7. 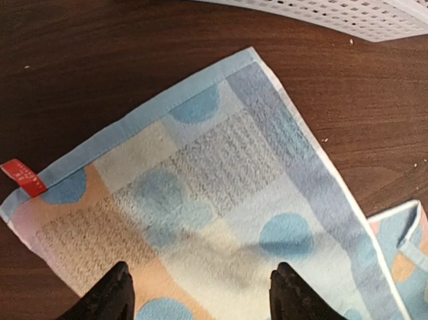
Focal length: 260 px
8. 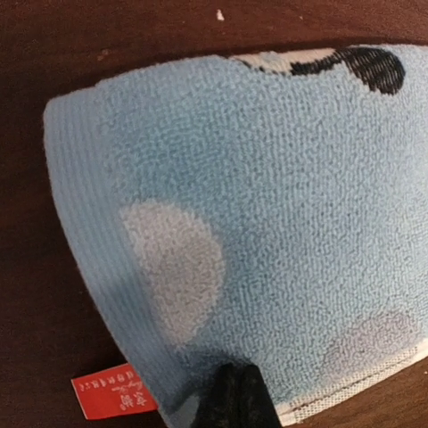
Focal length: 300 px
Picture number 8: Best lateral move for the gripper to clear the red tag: right.
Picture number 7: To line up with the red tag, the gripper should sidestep left.
